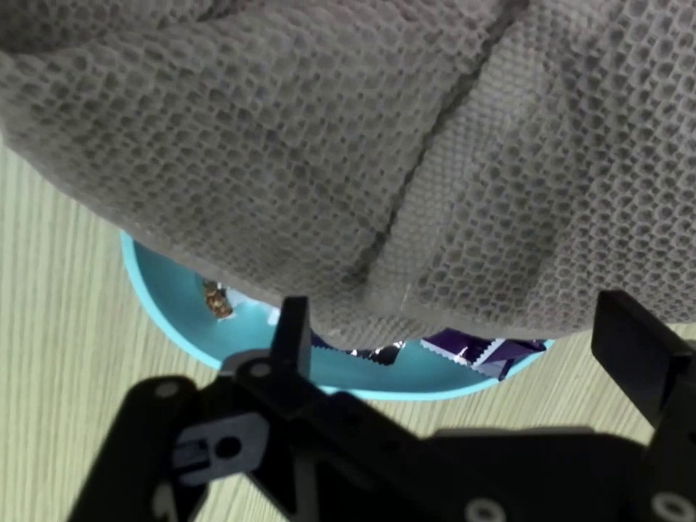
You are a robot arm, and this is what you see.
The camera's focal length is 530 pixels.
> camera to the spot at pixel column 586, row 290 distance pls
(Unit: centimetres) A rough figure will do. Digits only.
18
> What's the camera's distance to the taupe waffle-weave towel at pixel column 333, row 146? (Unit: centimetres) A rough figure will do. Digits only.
15
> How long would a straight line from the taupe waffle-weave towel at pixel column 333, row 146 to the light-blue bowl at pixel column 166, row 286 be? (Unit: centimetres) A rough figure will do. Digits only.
8
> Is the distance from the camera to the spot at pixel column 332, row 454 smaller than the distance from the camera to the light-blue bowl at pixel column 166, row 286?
Yes
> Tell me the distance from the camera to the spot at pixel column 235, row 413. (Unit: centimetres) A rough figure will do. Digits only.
11
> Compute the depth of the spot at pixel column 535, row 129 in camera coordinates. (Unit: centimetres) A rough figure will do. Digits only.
15
